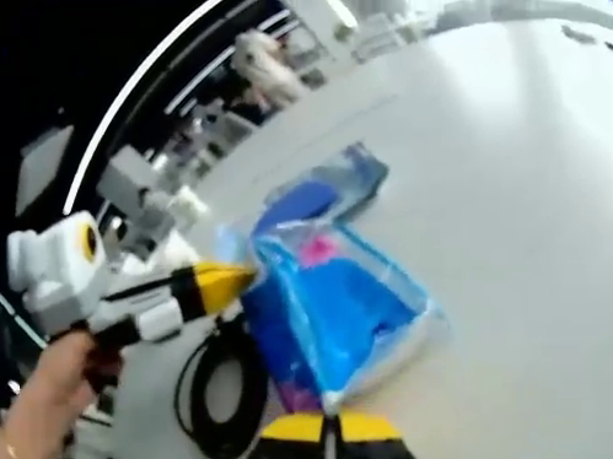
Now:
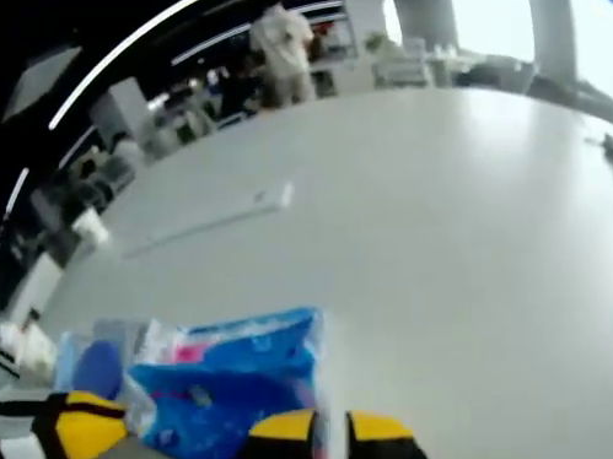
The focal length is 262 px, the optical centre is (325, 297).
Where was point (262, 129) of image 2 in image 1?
[317, 97]
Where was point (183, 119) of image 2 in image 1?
[198, 159]
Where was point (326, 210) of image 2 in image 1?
[427, 86]
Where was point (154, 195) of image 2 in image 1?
[245, 162]
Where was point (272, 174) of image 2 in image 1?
[366, 95]
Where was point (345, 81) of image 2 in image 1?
[332, 71]
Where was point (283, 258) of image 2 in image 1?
[423, 102]
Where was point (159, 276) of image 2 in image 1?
[320, 153]
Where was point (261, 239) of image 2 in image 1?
[398, 105]
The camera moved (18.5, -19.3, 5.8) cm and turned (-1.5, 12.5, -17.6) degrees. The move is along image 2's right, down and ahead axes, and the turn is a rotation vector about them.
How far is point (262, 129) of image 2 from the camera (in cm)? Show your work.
Match in image 1: (317, 97)
Lens distortion: too large to triangulate
Depth by eye ≈ 52.4 cm
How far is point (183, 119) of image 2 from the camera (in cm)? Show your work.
Match in image 1: (198, 159)
Lens distortion: too large to triangulate
Depth by eye ≈ 248.8 cm
